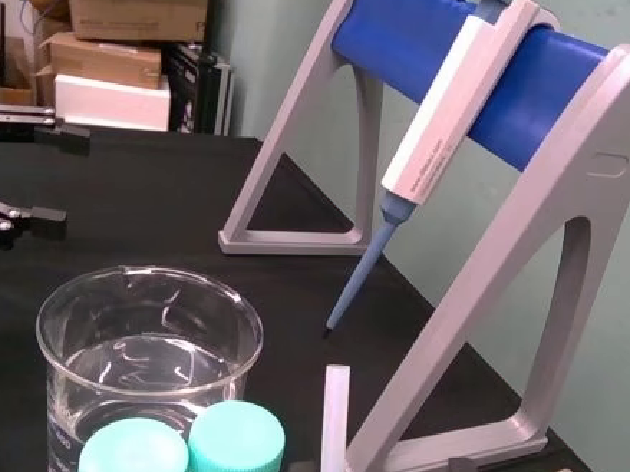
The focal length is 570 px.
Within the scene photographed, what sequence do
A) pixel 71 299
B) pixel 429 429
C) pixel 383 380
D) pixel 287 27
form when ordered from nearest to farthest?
pixel 71 299
pixel 429 429
pixel 383 380
pixel 287 27

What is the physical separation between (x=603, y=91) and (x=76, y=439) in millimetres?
275

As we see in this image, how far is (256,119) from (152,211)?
109.4 centimetres

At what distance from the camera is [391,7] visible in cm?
42.8

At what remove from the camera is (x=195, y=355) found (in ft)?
0.96

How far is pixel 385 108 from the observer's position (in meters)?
1.06

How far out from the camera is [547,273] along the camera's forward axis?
0.74 meters

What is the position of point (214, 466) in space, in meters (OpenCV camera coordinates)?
(-0.034, 0.078, 0.187)

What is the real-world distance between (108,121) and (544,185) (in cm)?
172.3

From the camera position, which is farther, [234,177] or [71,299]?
[234,177]

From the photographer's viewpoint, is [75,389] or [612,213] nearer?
[75,389]

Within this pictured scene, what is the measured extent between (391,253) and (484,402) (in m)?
0.62

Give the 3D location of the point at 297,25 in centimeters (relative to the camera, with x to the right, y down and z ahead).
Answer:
(-3.9, -50.3, 140.2)

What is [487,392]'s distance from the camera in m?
0.45

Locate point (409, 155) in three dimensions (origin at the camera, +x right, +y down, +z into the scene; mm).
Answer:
(54, -45, 323)

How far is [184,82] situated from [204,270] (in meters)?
1.43

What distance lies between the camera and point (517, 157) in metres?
0.29

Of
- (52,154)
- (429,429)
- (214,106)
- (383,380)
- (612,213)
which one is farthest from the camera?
(214,106)

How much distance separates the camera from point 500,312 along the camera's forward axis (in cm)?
81.4

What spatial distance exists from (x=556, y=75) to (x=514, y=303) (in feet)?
1.83

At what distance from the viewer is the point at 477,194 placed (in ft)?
2.80

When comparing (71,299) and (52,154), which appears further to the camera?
(52,154)

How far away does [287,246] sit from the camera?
22.62 inches
